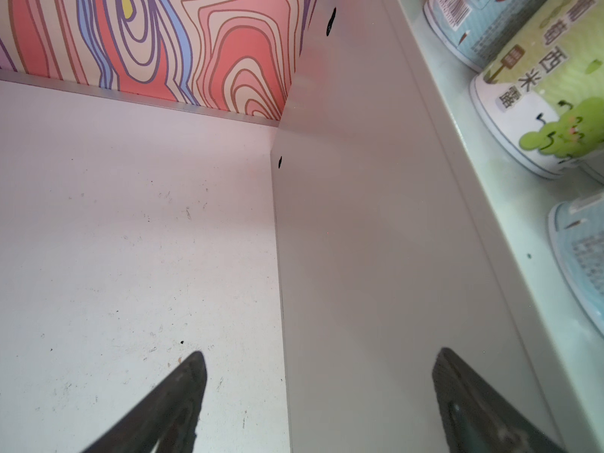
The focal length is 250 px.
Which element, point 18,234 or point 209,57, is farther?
point 209,57

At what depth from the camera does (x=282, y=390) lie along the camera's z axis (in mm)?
360

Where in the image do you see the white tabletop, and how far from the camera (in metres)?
(90,255), 0.359 metres

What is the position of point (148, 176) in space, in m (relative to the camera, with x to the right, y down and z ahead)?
(-0.247, -0.076, 0.428)

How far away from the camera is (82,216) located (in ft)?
1.23

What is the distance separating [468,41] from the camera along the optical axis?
0.15 m

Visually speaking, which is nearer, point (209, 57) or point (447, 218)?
point (447, 218)

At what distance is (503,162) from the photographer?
120 millimetres

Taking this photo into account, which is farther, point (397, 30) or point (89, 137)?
point (89, 137)

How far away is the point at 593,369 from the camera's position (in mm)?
81

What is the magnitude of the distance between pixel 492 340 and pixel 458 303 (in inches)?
0.72

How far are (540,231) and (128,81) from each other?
619 millimetres

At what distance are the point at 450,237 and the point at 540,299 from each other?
4.0 cm

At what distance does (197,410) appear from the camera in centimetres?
9.4

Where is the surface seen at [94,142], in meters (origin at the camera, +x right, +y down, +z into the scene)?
(-0.327, -0.124, 0.424)

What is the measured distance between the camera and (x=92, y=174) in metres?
0.40

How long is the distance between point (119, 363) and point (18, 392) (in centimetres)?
8.5

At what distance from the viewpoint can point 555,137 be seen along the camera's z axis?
11.2 centimetres
